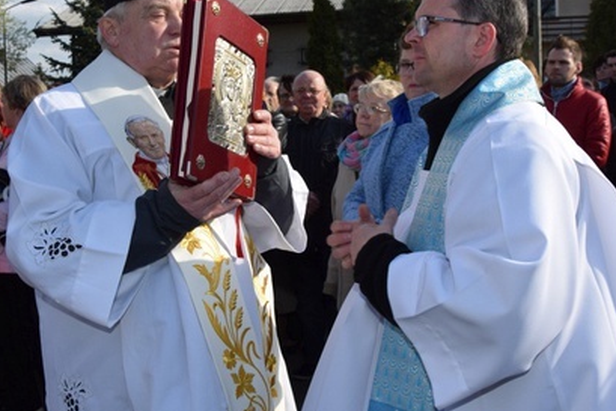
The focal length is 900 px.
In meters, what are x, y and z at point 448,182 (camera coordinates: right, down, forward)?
(0.32, -0.05, 2.08)

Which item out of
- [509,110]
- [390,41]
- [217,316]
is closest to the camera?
[509,110]

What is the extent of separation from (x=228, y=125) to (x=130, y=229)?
13.8 inches

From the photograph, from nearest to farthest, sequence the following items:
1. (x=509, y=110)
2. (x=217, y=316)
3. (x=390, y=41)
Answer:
(x=509, y=110) < (x=217, y=316) < (x=390, y=41)

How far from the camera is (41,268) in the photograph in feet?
7.27

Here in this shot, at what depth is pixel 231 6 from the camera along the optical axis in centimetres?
222

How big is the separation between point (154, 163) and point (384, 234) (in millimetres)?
697

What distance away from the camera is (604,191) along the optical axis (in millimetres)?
2052

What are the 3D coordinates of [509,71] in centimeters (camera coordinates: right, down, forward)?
(47, -32, 212)

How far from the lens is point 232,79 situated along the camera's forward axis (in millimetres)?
2258

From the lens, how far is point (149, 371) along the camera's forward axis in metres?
2.28

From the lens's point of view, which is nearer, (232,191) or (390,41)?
(232,191)

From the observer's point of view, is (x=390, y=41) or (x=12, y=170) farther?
(x=390, y=41)

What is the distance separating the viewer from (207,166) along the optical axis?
2129mm

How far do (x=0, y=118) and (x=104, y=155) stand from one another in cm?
424

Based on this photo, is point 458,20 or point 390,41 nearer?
point 458,20

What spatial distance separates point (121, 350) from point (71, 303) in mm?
210

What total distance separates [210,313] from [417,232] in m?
0.59

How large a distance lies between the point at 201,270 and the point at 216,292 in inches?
3.0

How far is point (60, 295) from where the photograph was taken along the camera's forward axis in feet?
7.25

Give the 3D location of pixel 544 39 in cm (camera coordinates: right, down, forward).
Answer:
(862, -605, 3294)

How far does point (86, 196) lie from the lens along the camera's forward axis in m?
2.39

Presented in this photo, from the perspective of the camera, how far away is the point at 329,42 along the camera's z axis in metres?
31.7
